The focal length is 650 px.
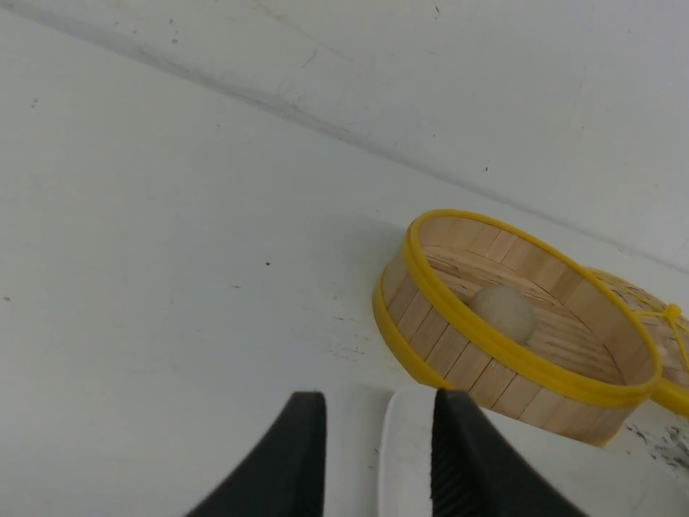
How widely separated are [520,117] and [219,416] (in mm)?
611

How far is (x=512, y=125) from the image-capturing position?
32.63 inches

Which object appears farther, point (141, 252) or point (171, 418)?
point (141, 252)

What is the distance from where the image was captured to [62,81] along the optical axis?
0.61 metres

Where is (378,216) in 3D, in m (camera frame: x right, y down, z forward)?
(0.035, -0.043, 0.667)

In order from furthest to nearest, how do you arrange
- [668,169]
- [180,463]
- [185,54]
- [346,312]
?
1. [668,169]
2. [185,54]
3. [346,312]
4. [180,463]

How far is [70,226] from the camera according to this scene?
0.44 meters

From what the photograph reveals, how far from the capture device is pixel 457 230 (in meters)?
0.59

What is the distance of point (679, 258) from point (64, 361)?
2.954 ft

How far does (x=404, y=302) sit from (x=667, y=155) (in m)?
0.58

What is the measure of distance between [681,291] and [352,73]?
0.54 metres

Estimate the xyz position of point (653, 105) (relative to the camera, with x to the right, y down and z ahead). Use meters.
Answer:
(0.394, -0.195, 0.827)

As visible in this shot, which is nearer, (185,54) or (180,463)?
(180,463)

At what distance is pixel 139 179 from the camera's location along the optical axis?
0.53 meters

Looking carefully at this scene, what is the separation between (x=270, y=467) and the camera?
87mm

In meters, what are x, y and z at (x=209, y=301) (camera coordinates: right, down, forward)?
(-0.090, 0.029, 0.435)

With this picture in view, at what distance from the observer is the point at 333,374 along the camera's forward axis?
427 mm

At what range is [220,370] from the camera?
15.18 inches

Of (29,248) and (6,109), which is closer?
(29,248)

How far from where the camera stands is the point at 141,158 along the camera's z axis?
0.56m

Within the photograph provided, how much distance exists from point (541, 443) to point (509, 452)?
38.1 centimetres

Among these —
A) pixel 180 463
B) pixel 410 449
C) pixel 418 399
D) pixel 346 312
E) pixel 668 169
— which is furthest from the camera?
pixel 668 169

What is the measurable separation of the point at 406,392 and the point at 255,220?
0.21m
